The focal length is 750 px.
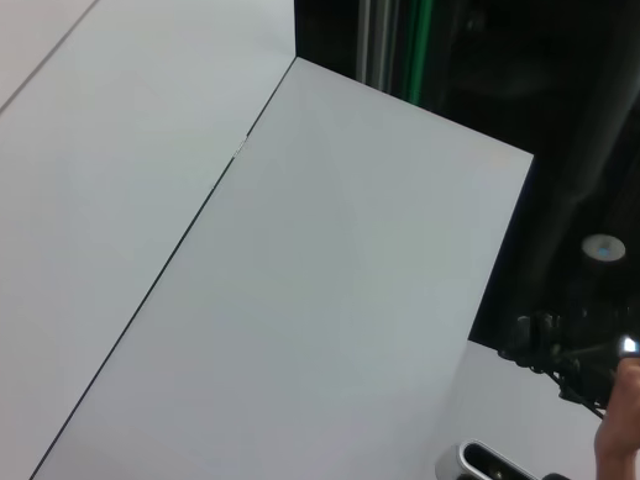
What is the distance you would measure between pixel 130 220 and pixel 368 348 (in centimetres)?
33.3

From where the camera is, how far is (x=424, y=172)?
1.124 meters

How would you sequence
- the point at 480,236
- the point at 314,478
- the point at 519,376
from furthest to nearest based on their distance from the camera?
the point at 519,376 → the point at 480,236 → the point at 314,478

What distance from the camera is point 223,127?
0.996 meters

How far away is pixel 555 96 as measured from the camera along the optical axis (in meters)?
3.552

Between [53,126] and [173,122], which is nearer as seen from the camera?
[53,126]

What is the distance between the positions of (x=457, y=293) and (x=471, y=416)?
2.032 ft

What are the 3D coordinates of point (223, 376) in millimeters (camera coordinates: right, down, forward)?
(-116, 164, 891)

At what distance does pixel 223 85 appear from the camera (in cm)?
96.0

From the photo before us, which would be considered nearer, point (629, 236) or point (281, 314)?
point (281, 314)

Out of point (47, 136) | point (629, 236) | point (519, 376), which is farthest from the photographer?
point (629, 236)

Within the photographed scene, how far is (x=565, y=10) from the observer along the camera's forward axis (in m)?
3.278

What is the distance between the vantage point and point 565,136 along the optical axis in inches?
147.60

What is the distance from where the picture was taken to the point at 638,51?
2824 millimetres

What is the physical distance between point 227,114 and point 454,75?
8.139 feet

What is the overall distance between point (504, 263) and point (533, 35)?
1.737 m

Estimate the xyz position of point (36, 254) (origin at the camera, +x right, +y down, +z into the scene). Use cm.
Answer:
(-26.2, 1.4, 68.8)

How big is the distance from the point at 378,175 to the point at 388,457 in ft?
1.360

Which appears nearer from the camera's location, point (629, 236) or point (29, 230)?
point (29, 230)

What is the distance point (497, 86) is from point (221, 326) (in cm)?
266.7

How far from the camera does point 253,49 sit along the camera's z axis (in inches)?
40.37

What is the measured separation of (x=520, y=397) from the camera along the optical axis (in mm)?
1567

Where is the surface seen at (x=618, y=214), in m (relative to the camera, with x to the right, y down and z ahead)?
(1.655, -0.143, 4.311)
